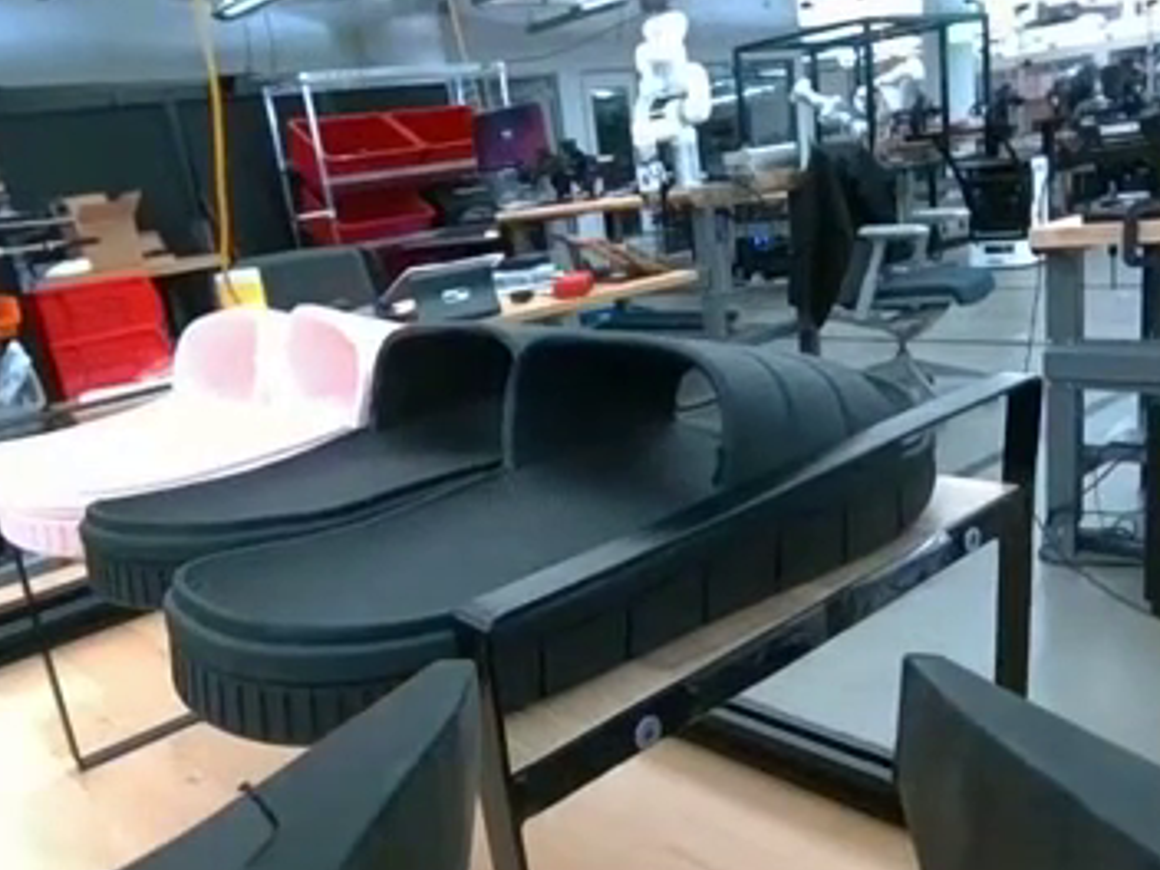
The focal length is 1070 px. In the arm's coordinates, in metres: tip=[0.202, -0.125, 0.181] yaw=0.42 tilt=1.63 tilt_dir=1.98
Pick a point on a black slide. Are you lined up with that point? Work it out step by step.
Black slide: at (779, 482)
Going straight down, the gripper lands: below the picture
Gap right in the picture ≈ 0.032 m
Gap up in the picture ≈ 0.141 m
Picture right, in the arm's axes = (cos(yaw), sin(yaw)) = (cos(0.42), sin(0.42)) = (0.913, 0.408)
Picture up, in the arm's axes = (-sin(yaw), cos(yaw)) = (-0.408, 0.913)
Move = gap right * picture right + gap up * picture up = 0.032 * (0.913, 0.408) + 0.141 * (-0.408, 0.913) = (-0.028, 0.142) m
Goal = tip + move = (0.202, -0.125) + (-0.028, 0.142) = (0.174, 0.017) m
Length of the move = sqrt((-0.028)^2 + 0.142^2) = 0.145 m
Lined up (within 0.02 m)? 0.145 >= 0.02, so no
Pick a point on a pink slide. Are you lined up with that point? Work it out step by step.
Pink slide: at (271, 367)
Going straight down, the gripper lands: below the picture
Gap right in the picture ≈ -0.148 m
Gap up in the picture ≈ 0.364 m
Picture right, in the arm's axes = (cos(yaw), sin(yaw)) = (cos(0.42), sin(0.42)) = (0.913, 0.408)
Picture up, in the arm's axes = (-sin(yaw), cos(yaw)) = (-0.408, 0.913)
Move = gap right * picture right + gap up * picture up = -0.148 * (0.913, 0.408) + 0.364 * (-0.408, 0.913) = (-0.284, 0.272) m
Goal = tip + move = (0.202, -0.125) + (-0.284, 0.272) = (-0.082, 0.147) m
Length of the move = sqrt((-0.284)^2 + 0.272^2) = 0.393 m
Lined up (within 0.02 m)? 0.393 >= 0.02, so no
